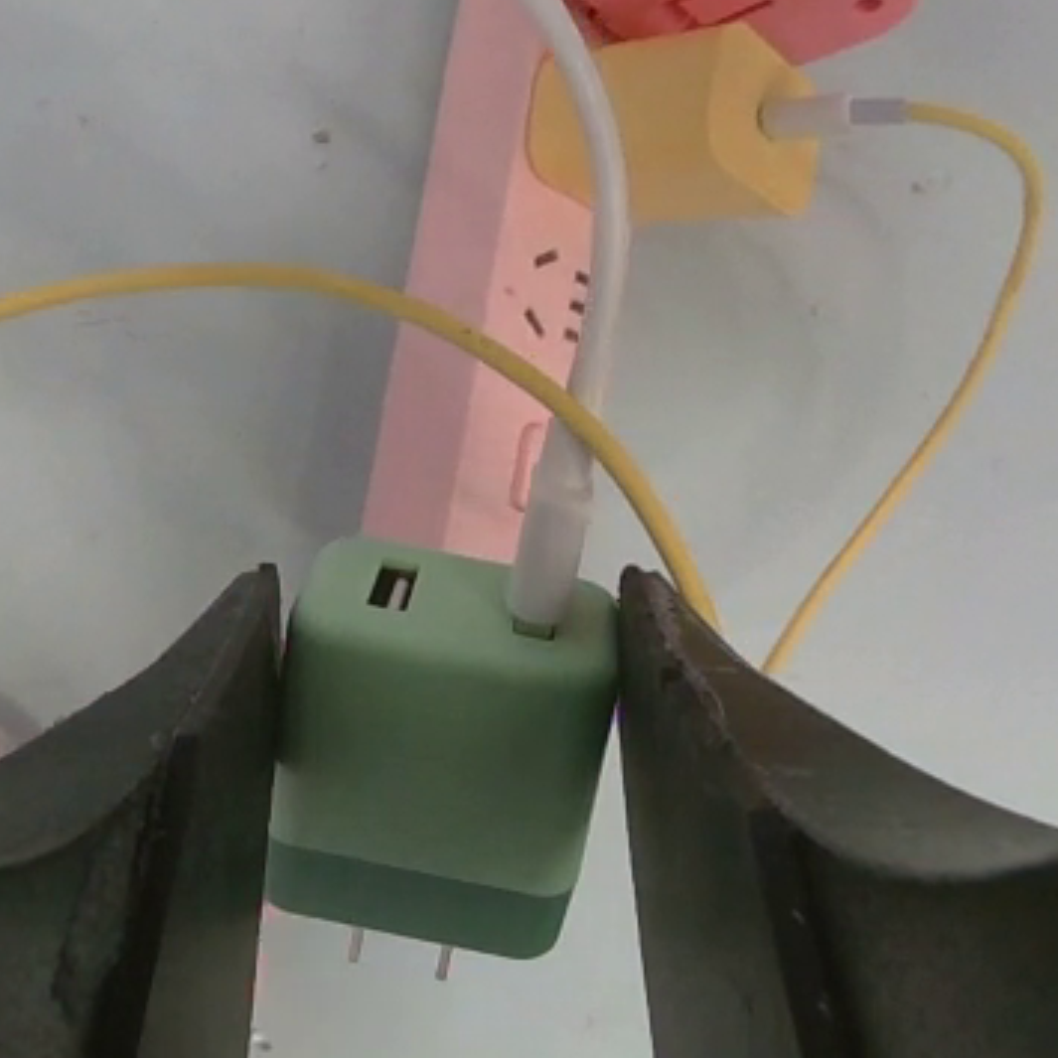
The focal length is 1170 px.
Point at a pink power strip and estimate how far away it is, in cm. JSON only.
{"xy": [502, 251], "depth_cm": 23.1}
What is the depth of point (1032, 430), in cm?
27.9
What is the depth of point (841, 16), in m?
0.23
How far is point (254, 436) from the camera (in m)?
0.28
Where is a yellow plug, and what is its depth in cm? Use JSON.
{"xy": [692, 87], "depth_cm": 20.9}
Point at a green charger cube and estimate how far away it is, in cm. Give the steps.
Pixel: (442, 728)
Edge pixels: (398, 933), (473, 562)
Apparent span = √((473 − 398)² + (933 − 562)²) = 379 px
Real span ≈ 4.6 cm
Distance = focal length × real span ÷ apparent span = 1170 × 4.6 ÷ 379 = 14.2 cm
